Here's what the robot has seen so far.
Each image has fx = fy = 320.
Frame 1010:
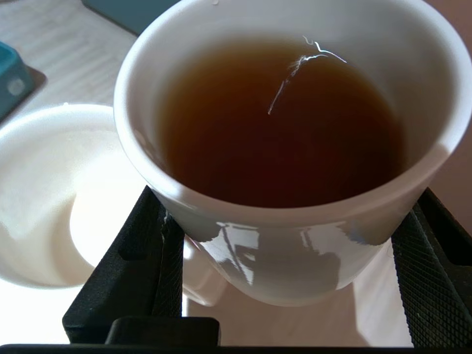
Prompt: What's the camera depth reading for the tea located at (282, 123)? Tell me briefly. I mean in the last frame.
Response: I'd say 11.0 cm.

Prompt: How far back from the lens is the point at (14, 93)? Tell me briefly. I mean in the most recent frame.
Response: The depth is 24.9 cm.

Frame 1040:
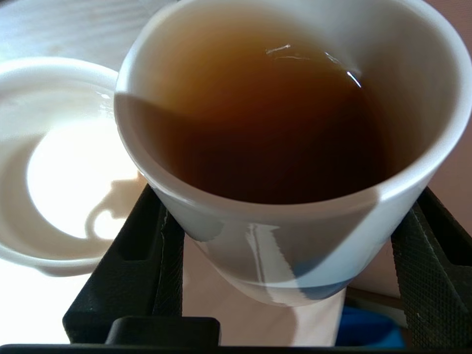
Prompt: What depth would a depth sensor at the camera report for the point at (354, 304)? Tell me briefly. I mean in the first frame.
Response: Looks like 22.9 cm.

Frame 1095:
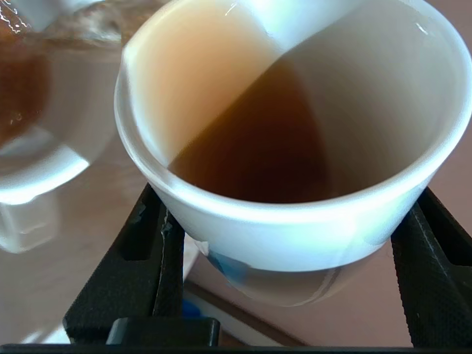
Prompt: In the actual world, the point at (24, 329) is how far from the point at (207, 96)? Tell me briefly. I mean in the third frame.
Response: That's roughly 19.7 cm.

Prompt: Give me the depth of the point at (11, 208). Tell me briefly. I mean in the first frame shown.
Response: It's about 16.9 cm away.

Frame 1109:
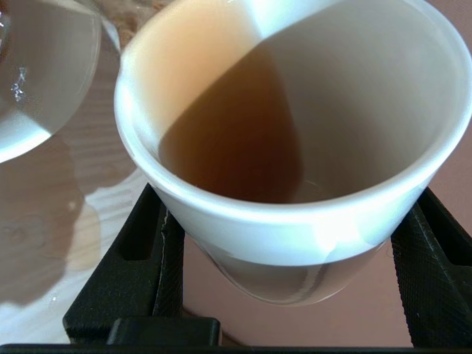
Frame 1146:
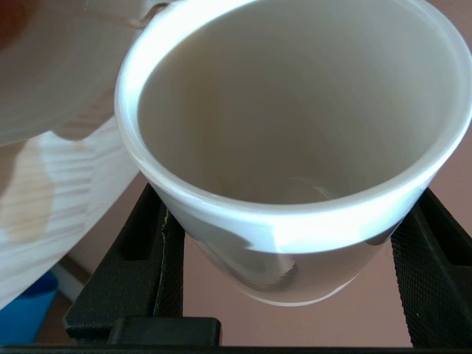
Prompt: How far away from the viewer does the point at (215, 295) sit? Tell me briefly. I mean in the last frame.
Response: I'd estimate 44.8 cm.

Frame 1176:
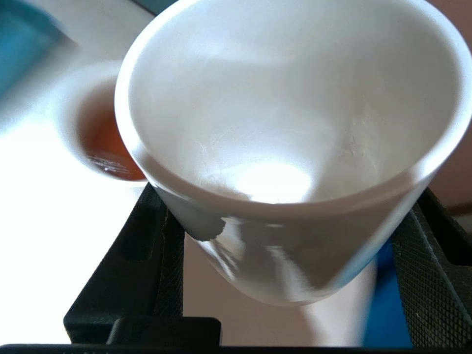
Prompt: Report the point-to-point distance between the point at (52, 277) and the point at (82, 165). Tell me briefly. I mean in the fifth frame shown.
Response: 36.2 cm or so.

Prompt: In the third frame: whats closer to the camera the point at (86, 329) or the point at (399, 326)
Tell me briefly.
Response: The point at (86, 329), I think.

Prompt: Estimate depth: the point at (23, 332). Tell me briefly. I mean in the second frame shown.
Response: 19.1 cm, roughly.

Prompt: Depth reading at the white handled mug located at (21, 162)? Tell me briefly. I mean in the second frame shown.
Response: Roughly 20.7 cm from the viewpoint.

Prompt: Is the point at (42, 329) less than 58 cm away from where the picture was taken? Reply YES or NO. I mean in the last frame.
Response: YES

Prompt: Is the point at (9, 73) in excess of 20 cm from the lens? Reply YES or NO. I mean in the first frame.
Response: YES

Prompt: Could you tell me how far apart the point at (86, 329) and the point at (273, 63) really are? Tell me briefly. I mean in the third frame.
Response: Roughly 9.6 cm.

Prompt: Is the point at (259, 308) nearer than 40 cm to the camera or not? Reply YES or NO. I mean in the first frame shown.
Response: YES

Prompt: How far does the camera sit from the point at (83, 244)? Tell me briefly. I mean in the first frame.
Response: 22.5 cm.

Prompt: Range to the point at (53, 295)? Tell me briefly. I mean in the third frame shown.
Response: 21.8 cm.

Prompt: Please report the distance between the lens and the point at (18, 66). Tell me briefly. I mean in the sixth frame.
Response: It's 29.2 cm away.

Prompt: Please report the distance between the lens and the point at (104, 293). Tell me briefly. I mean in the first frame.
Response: Roughly 6.8 cm from the viewpoint.

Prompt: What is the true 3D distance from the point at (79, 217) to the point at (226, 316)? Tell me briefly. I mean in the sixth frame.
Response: Approximately 14.8 cm.

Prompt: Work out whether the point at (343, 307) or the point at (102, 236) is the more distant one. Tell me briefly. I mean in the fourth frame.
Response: I think the point at (343, 307).

